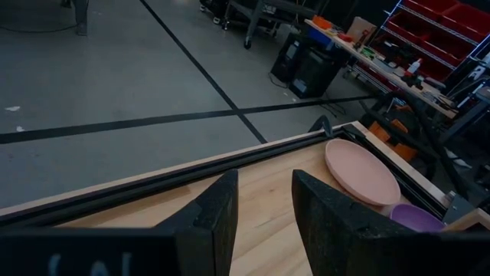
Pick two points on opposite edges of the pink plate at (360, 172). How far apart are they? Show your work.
Actual size ≈ 19.6 cm
Edges: (327, 143), (394, 203)
Apparent size = √((394 − 327)² + (203 − 143)²) = 90 px
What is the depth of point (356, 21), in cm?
286.6
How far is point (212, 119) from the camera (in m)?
2.011
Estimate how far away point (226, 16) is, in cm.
387.5
